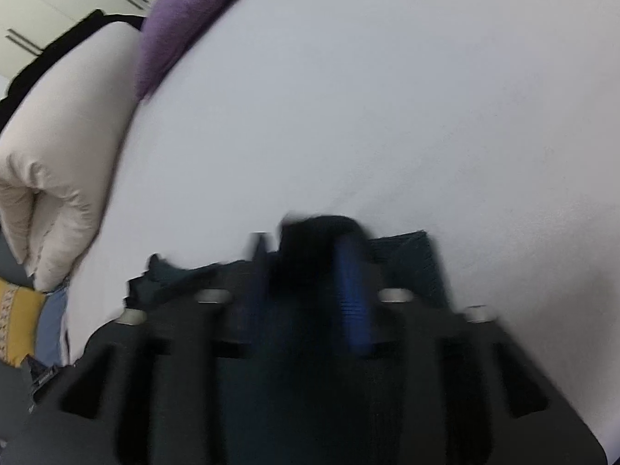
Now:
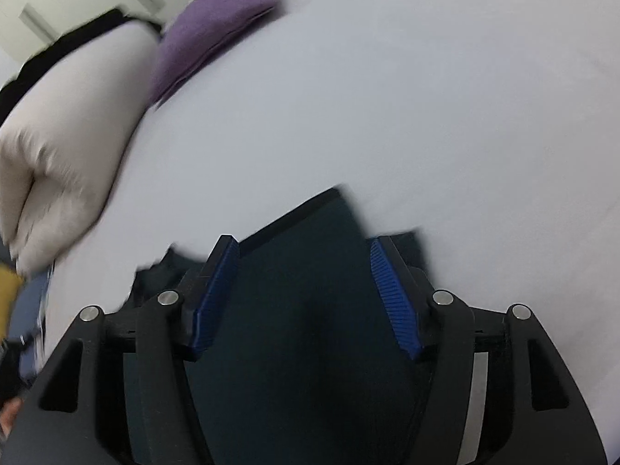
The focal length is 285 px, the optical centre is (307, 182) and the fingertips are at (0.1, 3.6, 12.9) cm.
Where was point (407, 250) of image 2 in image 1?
[413, 251]
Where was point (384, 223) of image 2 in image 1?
[384, 217]
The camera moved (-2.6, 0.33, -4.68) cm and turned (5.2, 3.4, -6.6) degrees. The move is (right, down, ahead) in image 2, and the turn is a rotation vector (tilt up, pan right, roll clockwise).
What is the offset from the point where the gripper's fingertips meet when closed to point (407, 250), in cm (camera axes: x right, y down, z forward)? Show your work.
Match in image 1: (413, 251)
Lens distortion: small
Without the rotation = (413, 251) rotated by (-5.2, -3.4, 6.6) degrees = (387, 288)
Disparity in y = 288 - 250 = 38 px
Pixels from centre = 288 - 182 = 106 px
Depth = (focal length · move down - pixels from centre · move ahead) / disparity = (285 · 0.33 - 106 · (-4.68)) / 38 = (94.05 - (-496.08)) / 38 = 590.13 / 38 = 15.5 cm
Right of the camera ≈ 5.8 cm
Down from the camera ≈ 4.0 cm
Offset = (right, down, depth) - fingertips = (5.8, 4.0, 15.5) - (0.1, 3.6, 12.9) = (5.7, 0.4, 2.6) cm
Would the fingertips close on that exact spot? no
